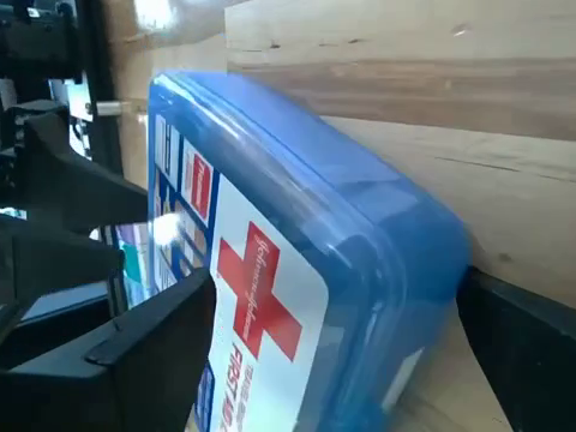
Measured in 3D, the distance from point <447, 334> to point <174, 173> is 109mm.
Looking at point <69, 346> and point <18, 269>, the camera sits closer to point <69, 346>.
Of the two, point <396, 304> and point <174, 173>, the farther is point <174, 173>.
